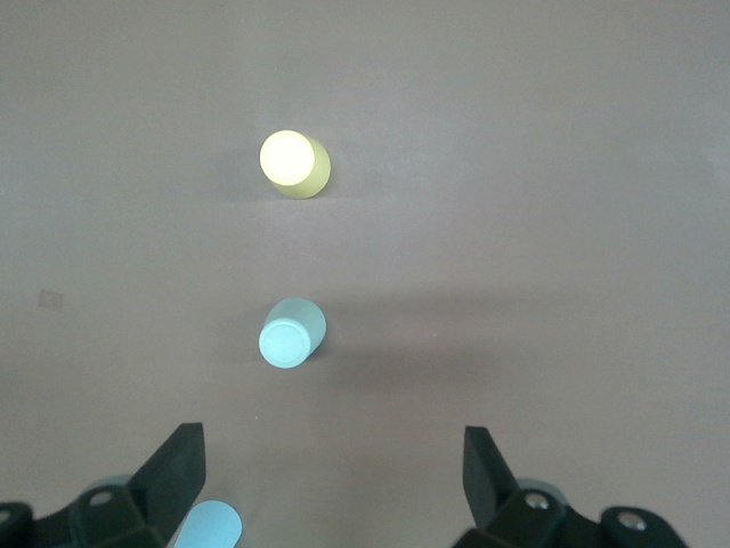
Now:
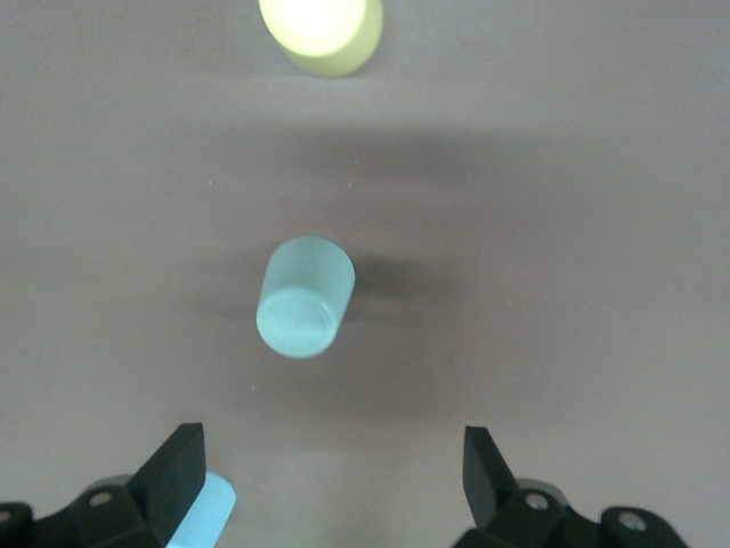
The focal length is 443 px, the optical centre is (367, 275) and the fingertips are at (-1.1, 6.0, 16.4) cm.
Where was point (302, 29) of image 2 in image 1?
[282, 171]
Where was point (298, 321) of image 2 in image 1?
[286, 341]
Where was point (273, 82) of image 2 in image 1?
[268, 204]
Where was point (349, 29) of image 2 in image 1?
[308, 168]
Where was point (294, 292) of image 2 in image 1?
[284, 322]
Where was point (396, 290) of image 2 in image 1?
[357, 331]
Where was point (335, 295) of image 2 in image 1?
[312, 327]
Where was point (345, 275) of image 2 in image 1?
[318, 317]
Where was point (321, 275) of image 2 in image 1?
[302, 314]
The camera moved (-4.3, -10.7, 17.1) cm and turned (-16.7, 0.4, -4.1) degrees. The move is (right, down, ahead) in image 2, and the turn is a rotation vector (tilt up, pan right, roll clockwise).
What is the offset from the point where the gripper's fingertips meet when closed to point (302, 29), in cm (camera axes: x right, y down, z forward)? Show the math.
Match in image 1: (282, 171)
Lens distortion: small
Without the rotation = (282, 171) rotated by (16.7, -0.4, 4.1) degrees = (282, 13)
Parallax in x = 282 - 302 = -20 px
Pixels from centre = 282 - 367 = -85 px
Depth = (focal length × move right - pixels from centre × move ahead) / parallax = (443 × (-4.3) - (-85) × 17.1) / (-20) = (-1904.9 - (-1453.5)) / (-20) = -451.4 / (-20) = 22.6 cm
Right of the camera ≈ -3.3 cm
Down from the camera ≈ -12.8 cm
Offset = (right, down, depth) - fingertips = (-3.3, -12.8, 22.6) - (-1.1, 6.0, 16.4) = (-2.2, -18.8, 6.2) cm
Would closing now pinch that exact spot? no
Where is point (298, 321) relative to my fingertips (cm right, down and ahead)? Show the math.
Match in image 1: (286, 341)
Lens distortion: small
Without the rotation = (286, 341) rotated by (16.7, -0.4, 4.1) degrees = (283, 205)
Parallax in y = 205 - 321 = -116 px
Pixels from centre = 205 - 275 = -70 px
Depth = (focal length × move down - pixels from centre × move ahead) / parallax = (443 × (-10.7) - (-70) × 17.1) / (-116) = (-4740.1 - (-1197)) / (-116) = -3543.1 / (-116) = 30.5 cm
Right of the camera = (x - centre x) × depth / focal length = (298 - 367) × 30.5 / 443 = -4.8 cm
Down from the camera = (y - centre y) × depth / focal length = (321 - 275) × 30.5 / 443 = 3.2 cm
Offset = (right, down, depth) - fingertips = (-4.8, 3.2, 30.5) - (-1.1, 6.0, 16.4) = (-3.7, -2.8, 14.1) cm
Would closing now pinch that exact spot? no
